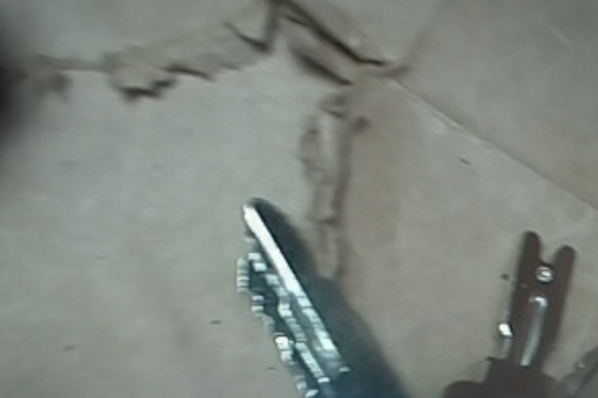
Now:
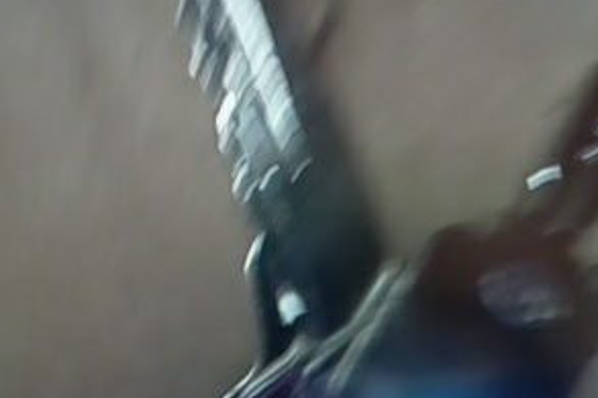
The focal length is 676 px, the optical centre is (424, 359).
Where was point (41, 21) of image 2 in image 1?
[149, 315]
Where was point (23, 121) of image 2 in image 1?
[149, 383]
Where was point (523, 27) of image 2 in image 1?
[467, 230]
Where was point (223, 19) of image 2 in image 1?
[268, 283]
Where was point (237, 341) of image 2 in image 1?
out of view
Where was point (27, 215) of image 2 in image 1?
out of view
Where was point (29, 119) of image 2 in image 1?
[153, 381]
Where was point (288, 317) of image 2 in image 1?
out of view
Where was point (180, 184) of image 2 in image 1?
out of view
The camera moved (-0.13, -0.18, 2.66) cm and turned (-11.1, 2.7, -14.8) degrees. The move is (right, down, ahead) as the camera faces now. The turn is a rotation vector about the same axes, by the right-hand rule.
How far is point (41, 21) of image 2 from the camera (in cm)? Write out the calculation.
Match in image 1: (149, 315)
Lens distortion: too large to triangulate
Depth ≈ 6.0 cm
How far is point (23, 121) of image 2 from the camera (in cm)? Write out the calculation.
Match in image 1: (149, 383)
Lens distortion: too large to triangulate
Depth ≈ 6.2 cm
